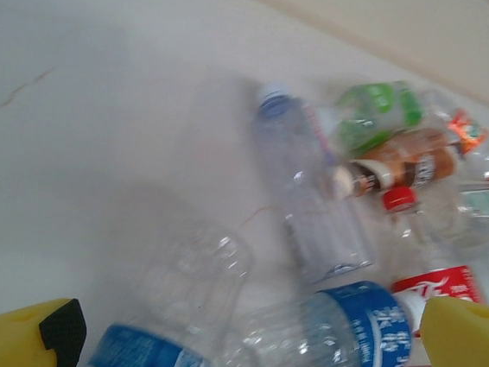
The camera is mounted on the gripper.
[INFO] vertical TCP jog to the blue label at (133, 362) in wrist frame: 2.7 inches down
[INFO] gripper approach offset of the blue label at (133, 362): 1.5 inches
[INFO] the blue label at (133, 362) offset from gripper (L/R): 2.1 inches to the left
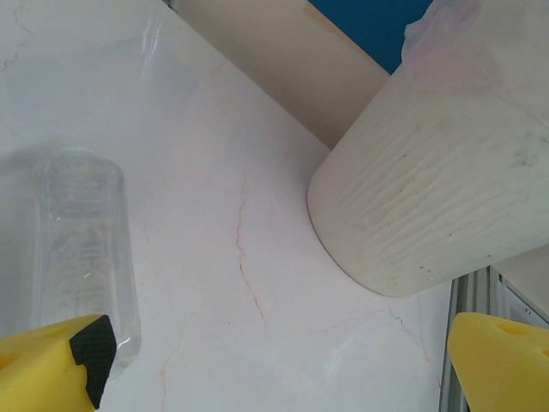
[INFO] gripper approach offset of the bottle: 6.1 inches
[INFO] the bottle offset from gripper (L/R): 6.3 inches to the left
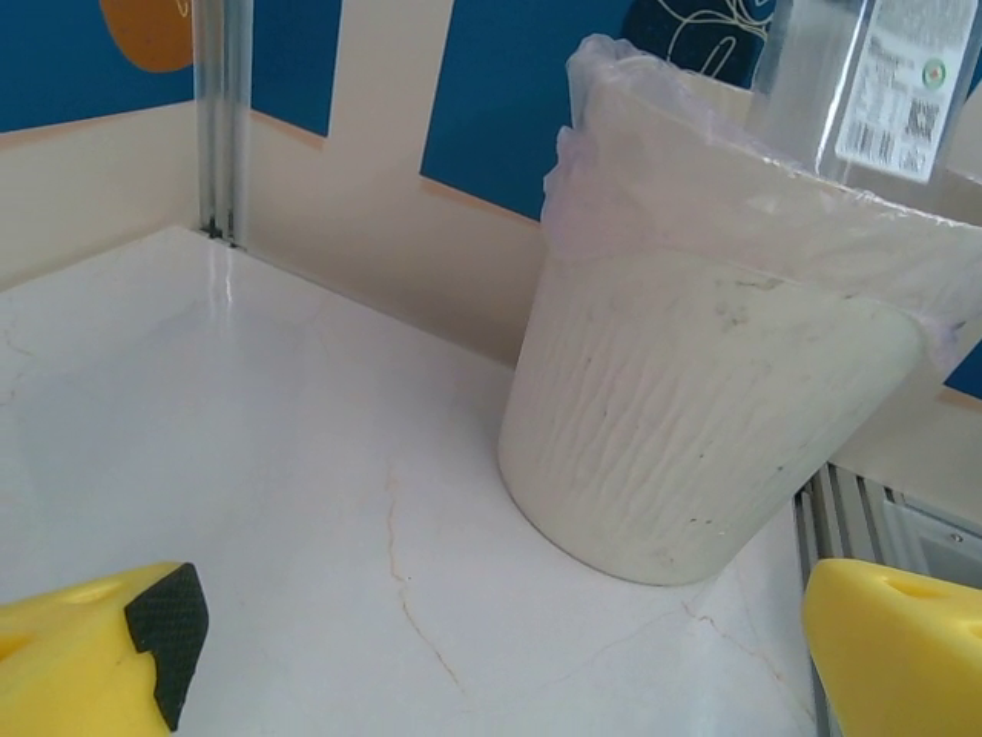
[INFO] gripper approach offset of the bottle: 9.3 inches
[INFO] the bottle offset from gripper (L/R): 6.5 inches to the right
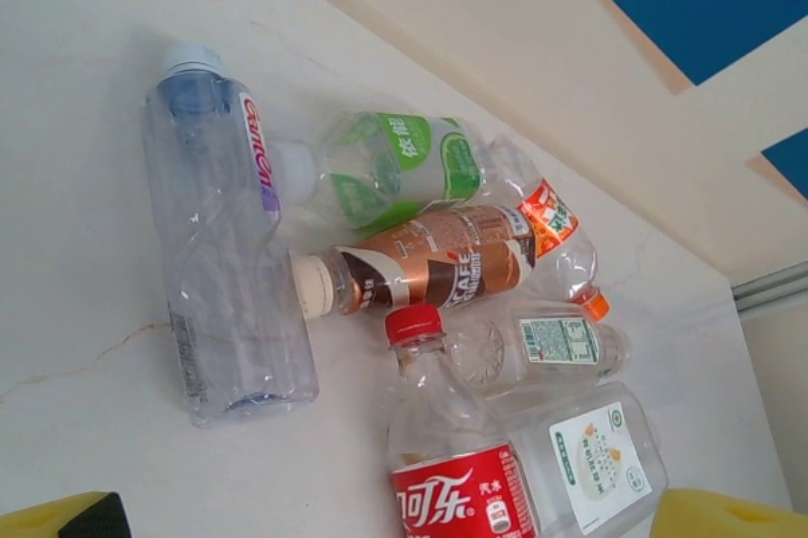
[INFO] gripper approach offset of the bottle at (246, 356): 4.5 inches
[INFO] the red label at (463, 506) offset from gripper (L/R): 1.4 inches to the right
